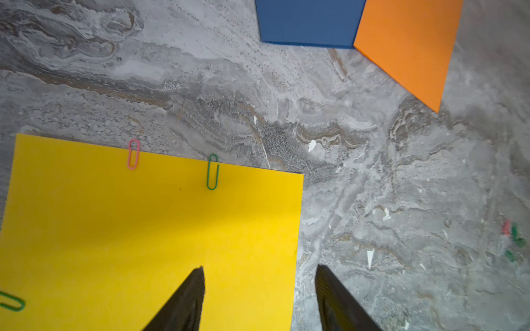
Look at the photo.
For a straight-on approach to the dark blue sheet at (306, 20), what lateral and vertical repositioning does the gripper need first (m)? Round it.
0.05 m right; 0.13 m up.

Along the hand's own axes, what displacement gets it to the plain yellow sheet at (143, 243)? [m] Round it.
0.09 m left; 0.02 m down; 0.04 m forward.

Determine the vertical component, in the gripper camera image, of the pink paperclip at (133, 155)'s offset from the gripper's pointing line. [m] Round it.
0.03 m up.

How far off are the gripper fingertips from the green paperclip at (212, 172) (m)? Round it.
About 0.09 m.

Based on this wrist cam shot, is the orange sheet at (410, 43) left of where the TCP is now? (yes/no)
No.

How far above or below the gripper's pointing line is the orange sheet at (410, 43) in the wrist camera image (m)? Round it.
0.11 m up.

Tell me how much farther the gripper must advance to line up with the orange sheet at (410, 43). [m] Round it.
About 0.21 m.

